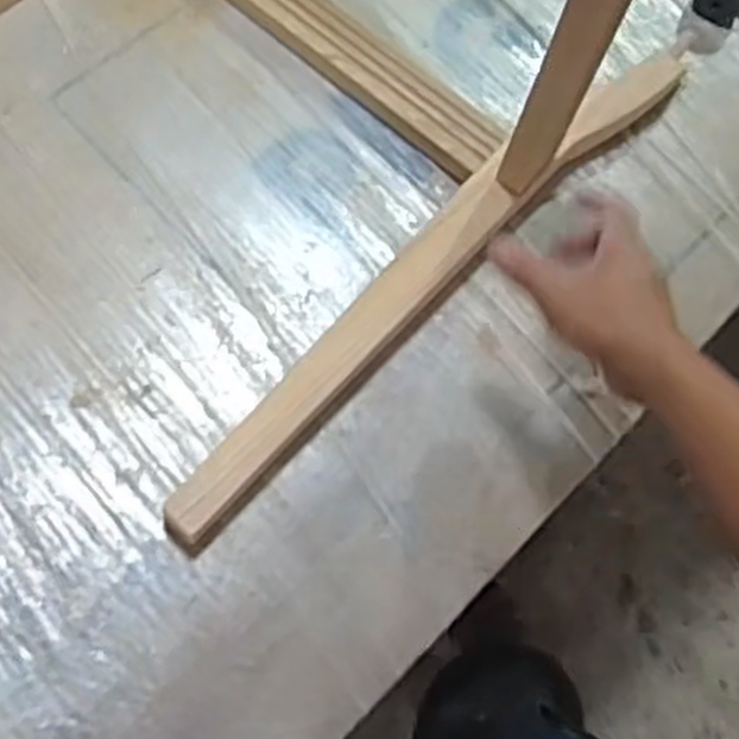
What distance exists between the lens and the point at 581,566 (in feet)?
5.178

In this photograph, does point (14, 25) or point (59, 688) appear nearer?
point (59, 688)

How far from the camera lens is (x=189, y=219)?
78.3 cm

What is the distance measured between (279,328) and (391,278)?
100mm

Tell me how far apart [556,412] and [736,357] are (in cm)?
104.2

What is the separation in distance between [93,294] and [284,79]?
0.875 ft

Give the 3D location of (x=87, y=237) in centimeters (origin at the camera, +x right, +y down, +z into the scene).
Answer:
(-23.8, -11.2, 76.5)

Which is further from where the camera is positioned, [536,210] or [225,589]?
[536,210]

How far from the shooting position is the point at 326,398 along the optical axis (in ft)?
2.431

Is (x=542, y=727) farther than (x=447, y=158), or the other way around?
(x=447, y=158)

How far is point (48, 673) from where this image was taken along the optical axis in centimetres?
66.9

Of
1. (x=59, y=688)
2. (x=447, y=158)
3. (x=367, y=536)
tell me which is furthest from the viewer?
(x=447, y=158)

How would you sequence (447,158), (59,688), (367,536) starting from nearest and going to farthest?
(59,688)
(367,536)
(447,158)

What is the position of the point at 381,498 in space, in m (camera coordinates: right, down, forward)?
(0.006, 0.093, 0.742)

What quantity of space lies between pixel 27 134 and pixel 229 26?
8.48 inches

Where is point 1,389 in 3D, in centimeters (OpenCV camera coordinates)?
(-28.9, 1.4, 72.2)

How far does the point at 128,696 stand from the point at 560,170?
54.1 centimetres

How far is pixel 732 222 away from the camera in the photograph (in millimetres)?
851

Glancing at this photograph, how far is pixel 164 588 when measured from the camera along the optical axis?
0.694 metres

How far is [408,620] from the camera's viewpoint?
0.720 meters

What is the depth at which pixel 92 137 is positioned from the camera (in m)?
0.795

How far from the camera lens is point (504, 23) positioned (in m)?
0.881

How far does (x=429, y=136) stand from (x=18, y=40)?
39.0cm
